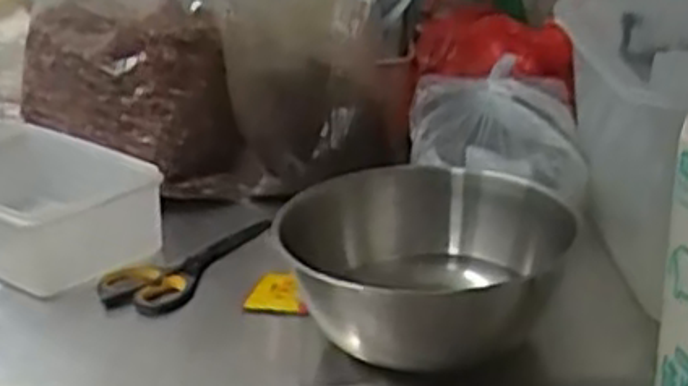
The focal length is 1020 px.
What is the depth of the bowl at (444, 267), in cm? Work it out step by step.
Opposite edges: (272, 233), (577, 233)
Real size across the line of sight: about 22.5 cm
Size in the image = 577 - 272 = 305 px
Distance from the camera = focal length * real size / size in the image = 1020 * 22.5 / 305 = 75.2 cm
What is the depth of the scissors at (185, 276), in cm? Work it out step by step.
Opposite edges: (96, 288), (270, 226)
Real size across the line of sight: about 16.3 cm
Size in the image = sqrt((270 - 96)^2 + (288 - 226)^2) = 185 px
Distance from the camera = focal length * real size / size in the image = 1020 * 16.3 / 185 = 89.9 cm
